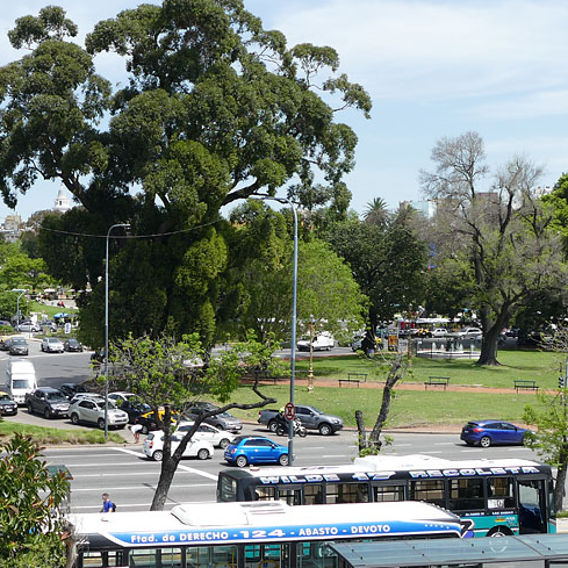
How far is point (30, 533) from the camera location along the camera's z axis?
54.5 ft

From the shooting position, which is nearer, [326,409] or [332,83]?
[326,409]

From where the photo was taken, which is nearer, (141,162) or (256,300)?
(141,162)

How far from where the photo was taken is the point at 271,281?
71406 mm

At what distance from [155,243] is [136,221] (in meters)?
2.67

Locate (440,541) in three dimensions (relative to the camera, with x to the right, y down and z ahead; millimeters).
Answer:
(3222, 5297, 19557)

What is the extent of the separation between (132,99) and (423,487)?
3819 centimetres

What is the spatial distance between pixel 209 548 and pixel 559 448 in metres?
17.0

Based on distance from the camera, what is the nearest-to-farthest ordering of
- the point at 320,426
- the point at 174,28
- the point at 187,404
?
the point at 187,404, the point at 320,426, the point at 174,28

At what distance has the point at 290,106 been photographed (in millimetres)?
61560

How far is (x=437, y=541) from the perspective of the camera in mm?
19510

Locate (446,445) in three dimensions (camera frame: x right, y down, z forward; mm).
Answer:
(8073, 8015, 47400)

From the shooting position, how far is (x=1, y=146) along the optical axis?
5951 centimetres

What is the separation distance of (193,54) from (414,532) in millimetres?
45473

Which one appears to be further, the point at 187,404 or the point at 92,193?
the point at 92,193

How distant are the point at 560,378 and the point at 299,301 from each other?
33559 millimetres

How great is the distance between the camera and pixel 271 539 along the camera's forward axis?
64.7 ft

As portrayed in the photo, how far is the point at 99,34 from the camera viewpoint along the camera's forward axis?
6113 centimetres

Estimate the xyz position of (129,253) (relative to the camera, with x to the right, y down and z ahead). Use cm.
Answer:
(-964, -188, 5974)

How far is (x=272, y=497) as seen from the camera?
2456 centimetres

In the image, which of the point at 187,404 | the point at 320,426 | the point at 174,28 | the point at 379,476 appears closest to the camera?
the point at 379,476

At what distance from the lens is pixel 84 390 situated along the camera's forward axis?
6474cm

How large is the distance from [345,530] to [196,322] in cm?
3987
